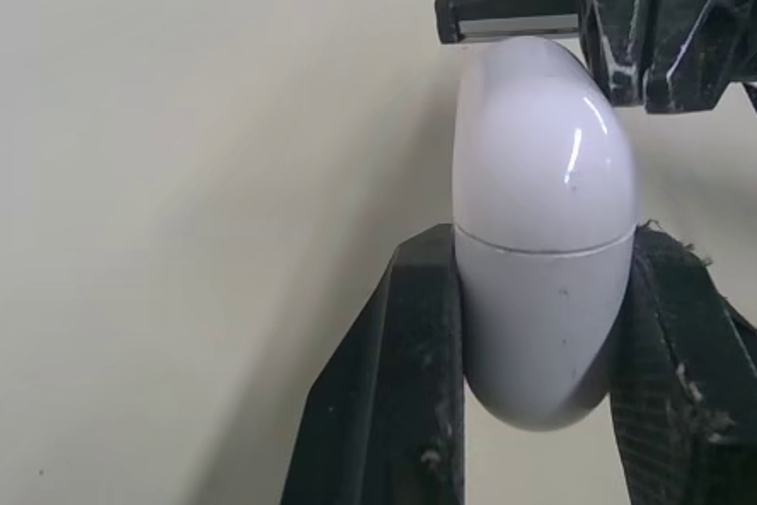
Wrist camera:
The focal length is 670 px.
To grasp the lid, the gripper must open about 2 cm.
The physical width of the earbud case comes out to 2 cm.
